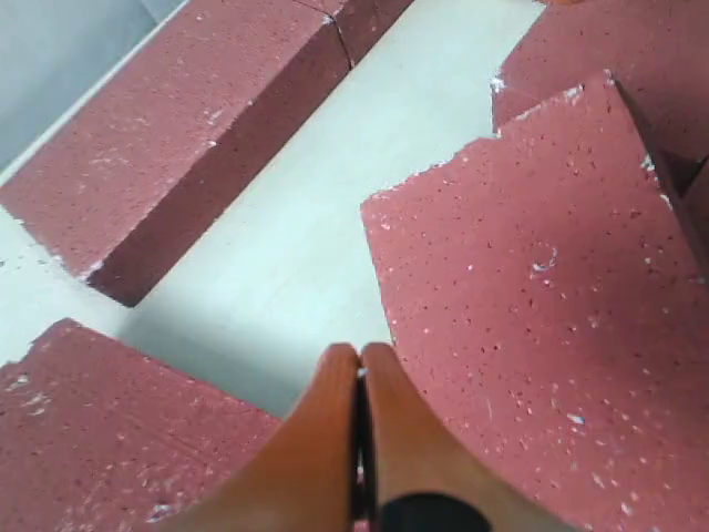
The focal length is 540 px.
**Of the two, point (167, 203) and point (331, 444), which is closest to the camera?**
point (331, 444)

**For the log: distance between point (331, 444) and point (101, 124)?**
~0.380 m

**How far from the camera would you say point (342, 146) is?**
~0.394 m

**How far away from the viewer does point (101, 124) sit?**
~0.394 m

